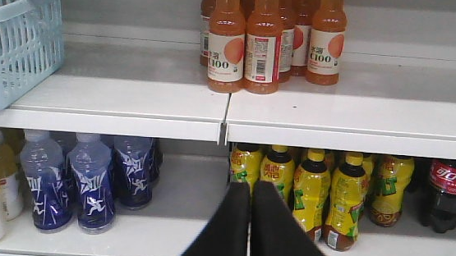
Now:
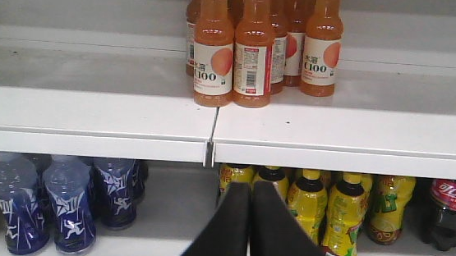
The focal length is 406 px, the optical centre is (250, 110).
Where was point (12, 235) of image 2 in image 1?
[39, 211]
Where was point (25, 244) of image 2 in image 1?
[50, 220]
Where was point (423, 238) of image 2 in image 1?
[422, 221]
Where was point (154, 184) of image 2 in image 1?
[168, 169]
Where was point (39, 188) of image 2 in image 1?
[63, 168]
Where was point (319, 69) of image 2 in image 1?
[324, 59]
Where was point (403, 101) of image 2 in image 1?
[402, 90]
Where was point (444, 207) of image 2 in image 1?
[442, 190]
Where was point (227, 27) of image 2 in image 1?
[239, 19]
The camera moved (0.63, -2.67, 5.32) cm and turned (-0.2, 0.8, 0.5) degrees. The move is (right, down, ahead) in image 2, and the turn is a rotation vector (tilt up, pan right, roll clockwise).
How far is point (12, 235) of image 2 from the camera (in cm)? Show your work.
Match in image 1: (39, 211)
Lens distortion: small
Corrected for the turn = (39, 211) rotated by (0.2, -0.8, -0.5) degrees = (33, 212)
Shift in y = 212 - 235 = -23 px
Pixels from centre = 212 - 110 = 102 px
Depth = (focal length * move down - pixels from centre * move ahead) / shift = (406 * (-2.67) - 102 * 5.32) / (-23) = (-1084.02 - 542.64) / (-23) = -1626.66 / (-23) = 70.7 cm
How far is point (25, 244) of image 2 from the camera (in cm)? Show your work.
Match in image 1: (50, 220)
Lens distortion: small
Corrected for the turn = (50, 220) rotated by (0.2, -0.8, -0.5) degrees = (44, 221)
Shift in y = 221 - 244 = -23 px
Pixels from centre = 221 - 110 = 111 px
Depth = (focal length * move down - pixels from centre * move ahead) / shift = (406 * (-2.67) - 111 * 5.32) / (-23) = (-1084.02 - 590.52) / (-23) = -1674.54 / (-23) = 72.8 cm
